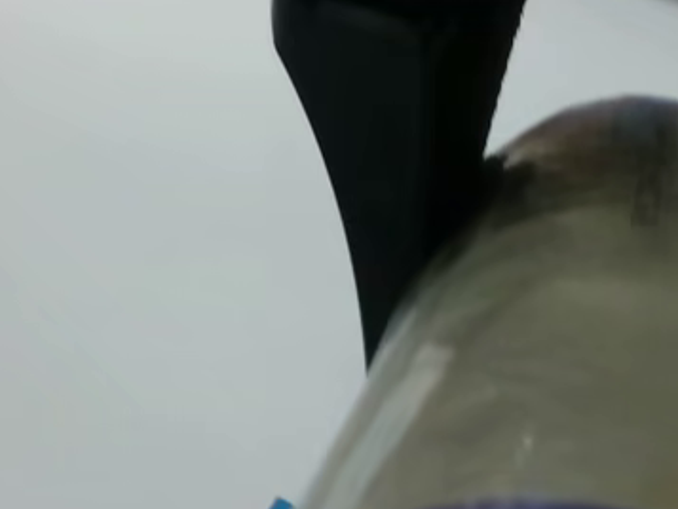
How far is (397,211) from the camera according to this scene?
145 mm

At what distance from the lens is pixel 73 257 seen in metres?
0.513

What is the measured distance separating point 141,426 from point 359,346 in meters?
0.092

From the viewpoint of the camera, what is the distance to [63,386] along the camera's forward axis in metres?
0.473

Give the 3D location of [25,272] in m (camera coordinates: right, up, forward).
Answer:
(-0.135, -0.008, 0.510)

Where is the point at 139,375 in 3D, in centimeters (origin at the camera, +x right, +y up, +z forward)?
(-8.0, -4.9, 47.3)

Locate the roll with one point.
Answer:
(616,430)

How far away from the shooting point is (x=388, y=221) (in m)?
0.147

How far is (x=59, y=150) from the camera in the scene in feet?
1.811

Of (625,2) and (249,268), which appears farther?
(625,2)

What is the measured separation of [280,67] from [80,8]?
117 millimetres

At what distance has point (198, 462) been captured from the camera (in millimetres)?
448

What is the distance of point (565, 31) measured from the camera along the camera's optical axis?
1.904ft

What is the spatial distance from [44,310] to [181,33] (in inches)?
6.89

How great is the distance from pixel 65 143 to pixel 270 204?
0.352ft

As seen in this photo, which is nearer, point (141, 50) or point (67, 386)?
point (67, 386)

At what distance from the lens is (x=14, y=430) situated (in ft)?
1.518
